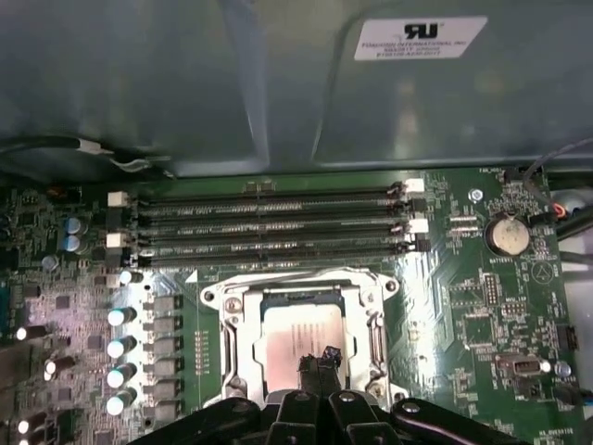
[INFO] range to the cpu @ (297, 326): 182 millimeters
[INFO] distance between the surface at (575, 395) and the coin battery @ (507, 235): 87 millimeters
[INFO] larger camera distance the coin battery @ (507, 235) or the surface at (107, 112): The coin battery @ (507, 235)
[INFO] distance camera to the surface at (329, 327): 183 millimeters
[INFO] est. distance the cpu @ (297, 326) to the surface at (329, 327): 16 millimeters
